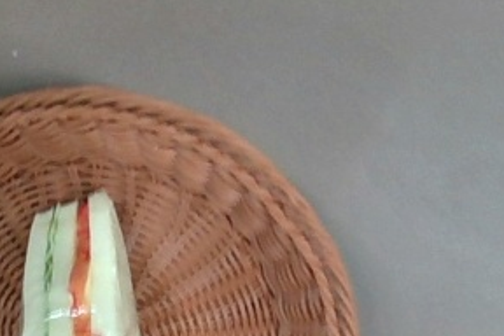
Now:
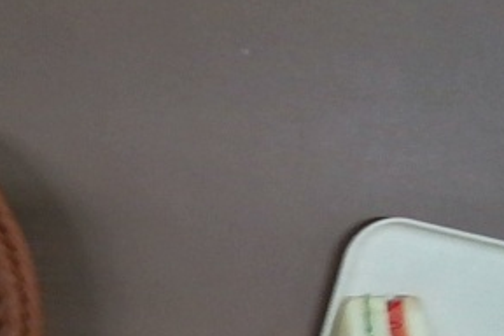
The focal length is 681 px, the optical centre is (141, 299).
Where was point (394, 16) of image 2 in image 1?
out of view
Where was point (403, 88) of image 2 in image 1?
out of view
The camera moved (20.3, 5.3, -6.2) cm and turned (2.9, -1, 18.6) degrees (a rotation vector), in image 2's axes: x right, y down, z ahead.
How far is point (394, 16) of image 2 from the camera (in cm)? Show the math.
Match in image 1: out of view, so can't triangulate
Estimated depth ≈ 42.7 cm
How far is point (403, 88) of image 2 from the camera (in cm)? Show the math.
Match in image 1: out of view, so can't triangulate
Estimated depth ≈ 43.6 cm
